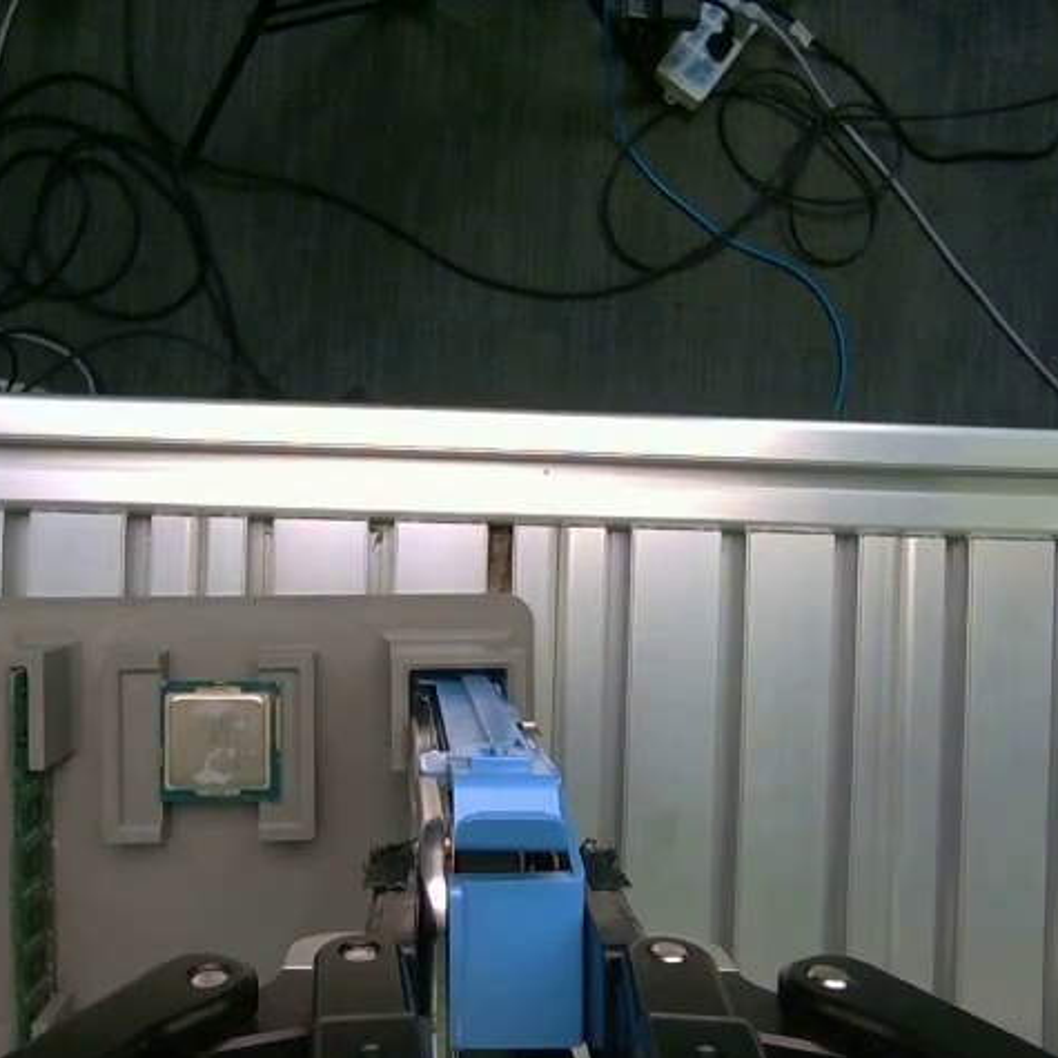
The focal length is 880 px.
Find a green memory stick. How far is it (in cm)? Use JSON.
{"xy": [27, 847], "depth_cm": 26.0}
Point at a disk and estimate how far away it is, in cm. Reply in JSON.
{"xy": [471, 718], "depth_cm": 19.6}
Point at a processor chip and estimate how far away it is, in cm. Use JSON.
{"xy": [217, 742], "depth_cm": 26.9}
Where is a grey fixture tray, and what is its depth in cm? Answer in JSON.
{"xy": [172, 635], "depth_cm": 27.9}
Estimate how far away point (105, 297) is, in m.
1.109
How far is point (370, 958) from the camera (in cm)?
10.8
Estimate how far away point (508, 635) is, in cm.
28.6
